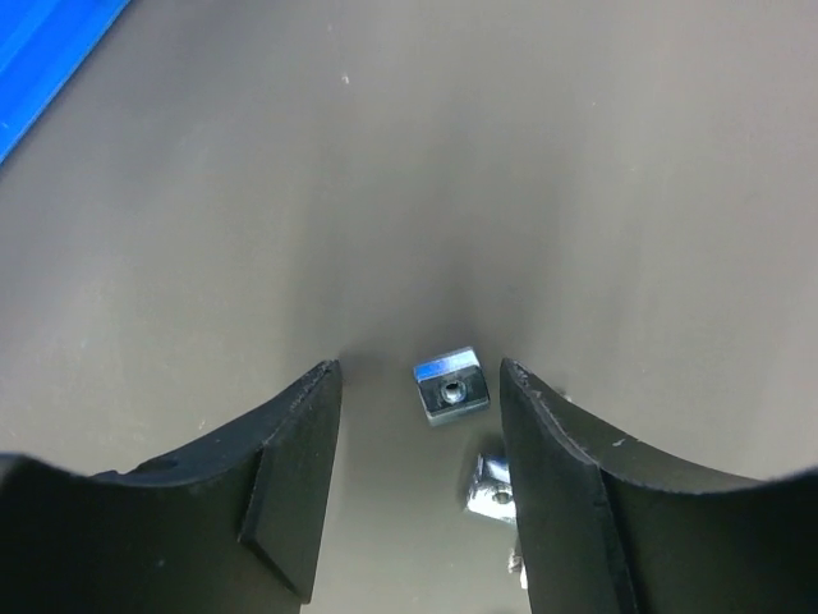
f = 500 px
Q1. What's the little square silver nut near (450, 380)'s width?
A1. Just about 2.0cm.

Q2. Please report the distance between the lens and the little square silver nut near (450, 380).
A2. Its depth is about 15.1cm.

